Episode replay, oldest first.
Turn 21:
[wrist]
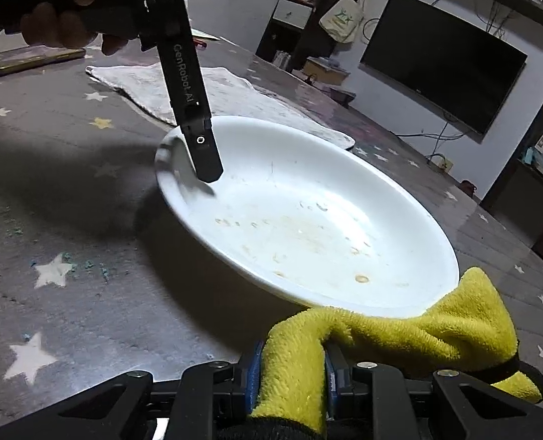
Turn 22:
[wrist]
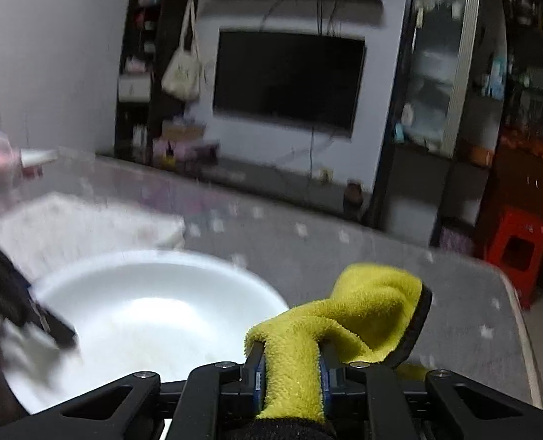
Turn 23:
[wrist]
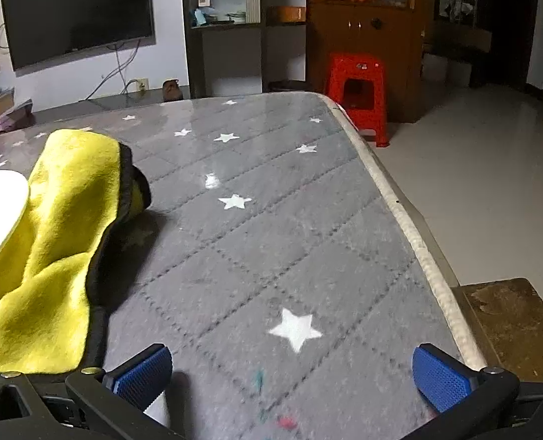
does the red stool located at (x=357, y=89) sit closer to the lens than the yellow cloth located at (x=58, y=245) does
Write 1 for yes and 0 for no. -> 0
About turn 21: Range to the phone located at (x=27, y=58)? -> about 1.2 ft
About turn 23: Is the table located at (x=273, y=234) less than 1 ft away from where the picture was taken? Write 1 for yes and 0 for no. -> 1
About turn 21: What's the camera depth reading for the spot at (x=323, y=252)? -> about 0.9 ft
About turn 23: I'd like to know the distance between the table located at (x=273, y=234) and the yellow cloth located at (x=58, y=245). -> about 0.4 ft
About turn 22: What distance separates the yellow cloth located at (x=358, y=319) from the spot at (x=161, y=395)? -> about 0.3 ft
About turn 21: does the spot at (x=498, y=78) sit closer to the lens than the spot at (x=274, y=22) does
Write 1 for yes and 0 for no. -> 1
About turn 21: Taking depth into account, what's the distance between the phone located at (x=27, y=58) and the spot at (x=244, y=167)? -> about 1.1 ft
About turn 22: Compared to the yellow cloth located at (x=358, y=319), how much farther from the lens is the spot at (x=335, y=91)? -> about 6.9 ft
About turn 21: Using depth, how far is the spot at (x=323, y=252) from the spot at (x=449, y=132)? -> about 7.5 ft
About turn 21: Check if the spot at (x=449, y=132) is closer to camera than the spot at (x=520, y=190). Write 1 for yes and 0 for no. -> 0
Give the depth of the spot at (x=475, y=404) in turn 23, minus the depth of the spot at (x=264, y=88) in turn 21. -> -1.8 ft
